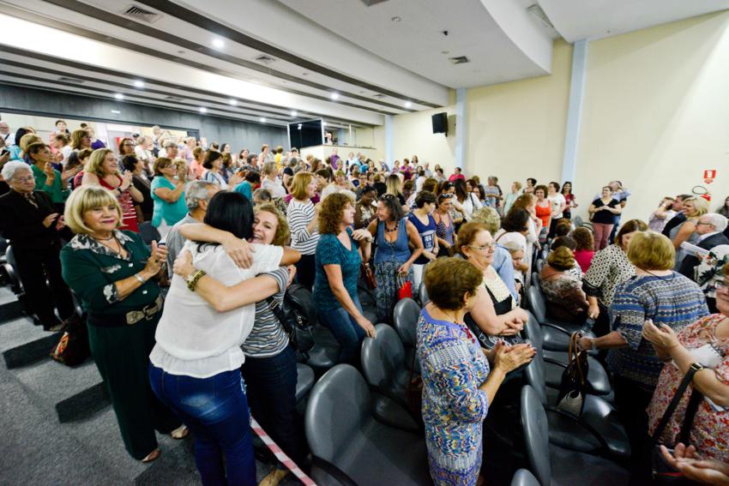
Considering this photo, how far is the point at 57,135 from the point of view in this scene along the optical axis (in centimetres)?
482

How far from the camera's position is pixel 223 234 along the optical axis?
3.56 feet

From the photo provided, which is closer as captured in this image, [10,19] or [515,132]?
[10,19]

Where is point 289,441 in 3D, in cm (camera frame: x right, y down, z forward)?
(-36, 96, 149)

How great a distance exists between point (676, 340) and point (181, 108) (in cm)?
1310

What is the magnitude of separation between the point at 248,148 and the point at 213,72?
22.4 ft

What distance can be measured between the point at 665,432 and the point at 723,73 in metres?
8.46

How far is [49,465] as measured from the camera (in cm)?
160

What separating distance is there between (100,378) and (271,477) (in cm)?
147

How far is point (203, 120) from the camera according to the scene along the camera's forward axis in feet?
39.7

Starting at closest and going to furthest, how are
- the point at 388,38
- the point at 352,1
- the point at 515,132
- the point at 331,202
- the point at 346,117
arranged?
the point at 331,202 → the point at 352,1 → the point at 388,38 → the point at 515,132 → the point at 346,117

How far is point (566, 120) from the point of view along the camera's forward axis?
802 cm

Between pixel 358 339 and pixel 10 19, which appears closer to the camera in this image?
pixel 358 339

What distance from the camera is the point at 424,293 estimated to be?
271 cm

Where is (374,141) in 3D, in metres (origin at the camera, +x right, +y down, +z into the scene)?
(0.46, -4.77, 14.48)

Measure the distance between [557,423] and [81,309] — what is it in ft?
9.63

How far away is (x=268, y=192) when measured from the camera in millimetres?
3086

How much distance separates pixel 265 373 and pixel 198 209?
1.20 m

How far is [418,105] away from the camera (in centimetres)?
1102

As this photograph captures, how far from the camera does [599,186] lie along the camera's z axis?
25.3ft

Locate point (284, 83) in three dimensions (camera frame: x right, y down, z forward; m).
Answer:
(-2.10, -4.17, 8.09)

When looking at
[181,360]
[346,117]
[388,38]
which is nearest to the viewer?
[181,360]

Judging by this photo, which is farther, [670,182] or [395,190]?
[670,182]
